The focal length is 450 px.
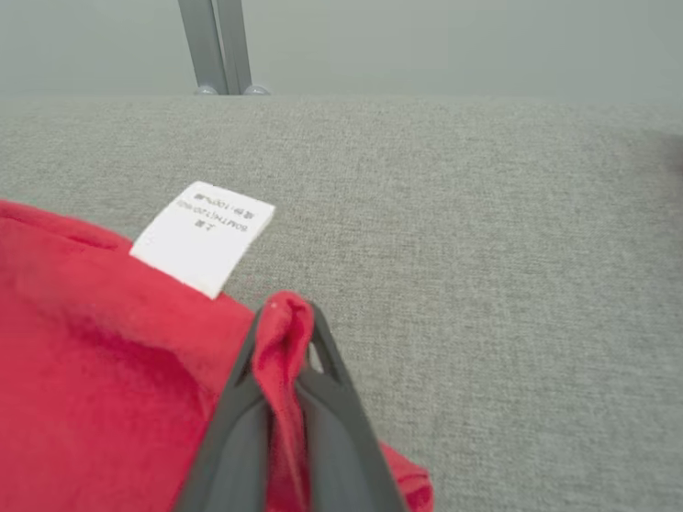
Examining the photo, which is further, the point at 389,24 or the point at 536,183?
the point at 389,24

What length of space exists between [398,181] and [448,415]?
0.390 ft

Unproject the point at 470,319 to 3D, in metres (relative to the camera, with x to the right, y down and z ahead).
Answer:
(0.044, 0.022, 0.165)

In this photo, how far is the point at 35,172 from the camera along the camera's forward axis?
0.732ft

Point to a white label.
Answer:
[206,235]

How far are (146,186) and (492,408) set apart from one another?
0.177 metres

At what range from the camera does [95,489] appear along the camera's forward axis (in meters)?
0.112

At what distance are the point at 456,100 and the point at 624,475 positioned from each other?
0.767ft

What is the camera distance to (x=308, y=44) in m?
0.558

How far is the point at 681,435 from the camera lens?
0.460ft

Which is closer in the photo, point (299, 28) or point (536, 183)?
point (536, 183)

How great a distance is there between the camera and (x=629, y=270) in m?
0.187

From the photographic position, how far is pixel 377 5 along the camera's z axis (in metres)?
0.525

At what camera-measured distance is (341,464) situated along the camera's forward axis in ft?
0.209

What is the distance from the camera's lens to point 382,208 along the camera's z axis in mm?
207

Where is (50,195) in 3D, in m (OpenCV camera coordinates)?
(-0.143, -0.030, 0.206)

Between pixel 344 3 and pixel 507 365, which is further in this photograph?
pixel 344 3

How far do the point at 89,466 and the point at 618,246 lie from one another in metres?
0.206
